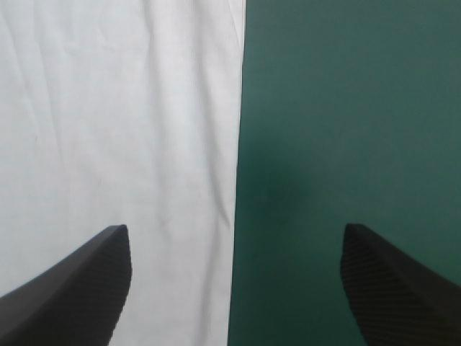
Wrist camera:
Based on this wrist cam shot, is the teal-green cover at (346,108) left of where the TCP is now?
no
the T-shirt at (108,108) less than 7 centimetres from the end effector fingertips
no
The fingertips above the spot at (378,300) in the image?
Yes.
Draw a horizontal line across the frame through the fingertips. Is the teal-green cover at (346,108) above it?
Yes.
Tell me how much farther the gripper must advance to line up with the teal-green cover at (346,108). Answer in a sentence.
The forward distance from the fingertips along the gripper's pointing direction to the teal-green cover at (346,108) is 14.1 centimetres.
